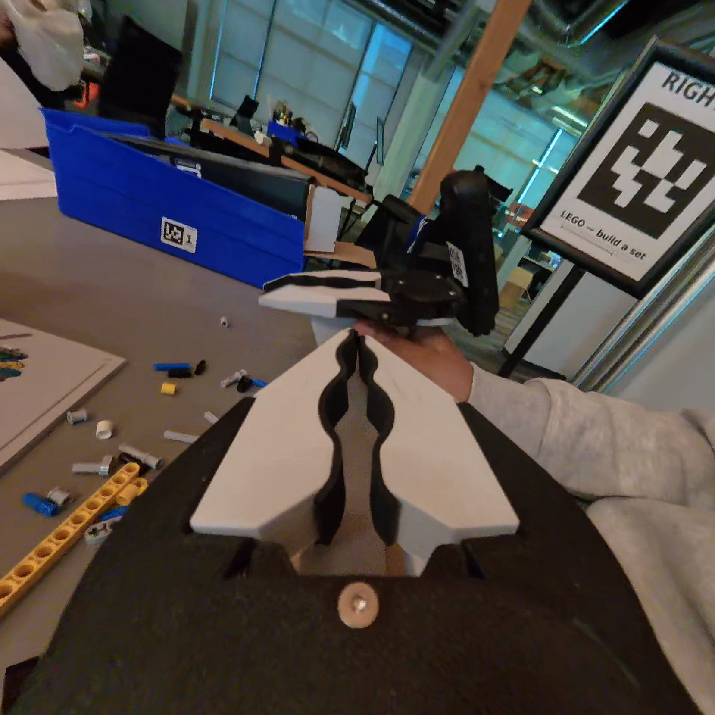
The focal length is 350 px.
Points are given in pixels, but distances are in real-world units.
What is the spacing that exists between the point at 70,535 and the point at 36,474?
0.045 meters

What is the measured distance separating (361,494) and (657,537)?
20.2 cm

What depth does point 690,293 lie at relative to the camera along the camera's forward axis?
2.212 meters

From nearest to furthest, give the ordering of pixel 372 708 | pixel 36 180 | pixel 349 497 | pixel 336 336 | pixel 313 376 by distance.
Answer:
pixel 372 708, pixel 313 376, pixel 336 336, pixel 349 497, pixel 36 180

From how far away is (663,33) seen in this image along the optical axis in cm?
266.2

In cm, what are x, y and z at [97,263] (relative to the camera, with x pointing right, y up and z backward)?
(-26.2, 9.3, -36.0)

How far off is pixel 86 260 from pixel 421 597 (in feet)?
1.431

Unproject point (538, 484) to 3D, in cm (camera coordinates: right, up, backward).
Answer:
(3.8, -2.7, -7.1)

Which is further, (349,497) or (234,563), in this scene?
(349,497)

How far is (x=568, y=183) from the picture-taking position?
61.8 centimetres

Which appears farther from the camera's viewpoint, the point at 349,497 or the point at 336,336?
the point at 349,497

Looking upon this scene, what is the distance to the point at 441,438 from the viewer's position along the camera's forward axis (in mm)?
82

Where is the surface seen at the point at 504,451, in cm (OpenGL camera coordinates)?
(3.4, -2.2, -7.9)

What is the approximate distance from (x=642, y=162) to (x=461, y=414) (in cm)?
72.8

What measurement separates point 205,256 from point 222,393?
0.806 ft

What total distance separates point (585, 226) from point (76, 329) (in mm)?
749

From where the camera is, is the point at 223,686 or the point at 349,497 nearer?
the point at 223,686

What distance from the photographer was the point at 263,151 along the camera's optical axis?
4.912ft

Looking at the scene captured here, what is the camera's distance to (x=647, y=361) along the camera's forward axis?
2.424 m

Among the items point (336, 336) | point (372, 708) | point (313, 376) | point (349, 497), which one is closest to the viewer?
point (372, 708)

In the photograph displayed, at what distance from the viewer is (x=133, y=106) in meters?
2.008

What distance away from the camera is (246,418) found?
0.293ft

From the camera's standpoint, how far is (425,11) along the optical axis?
4898mm
